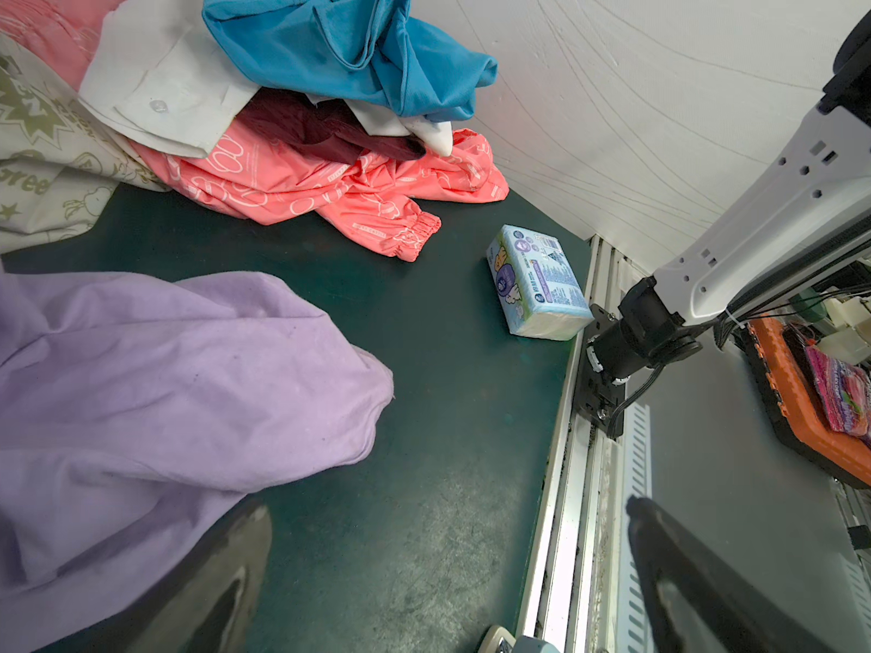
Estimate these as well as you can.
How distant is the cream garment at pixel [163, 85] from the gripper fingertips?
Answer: 15 inches
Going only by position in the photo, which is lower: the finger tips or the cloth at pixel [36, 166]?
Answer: the finger tips
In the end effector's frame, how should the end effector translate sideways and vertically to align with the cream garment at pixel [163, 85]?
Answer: left 9 inches and up 4 inches
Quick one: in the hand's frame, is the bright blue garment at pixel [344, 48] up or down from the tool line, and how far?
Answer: up 6 inches
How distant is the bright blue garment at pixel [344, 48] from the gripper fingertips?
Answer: 15 inches
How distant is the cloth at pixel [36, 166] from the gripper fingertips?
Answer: 14 inches
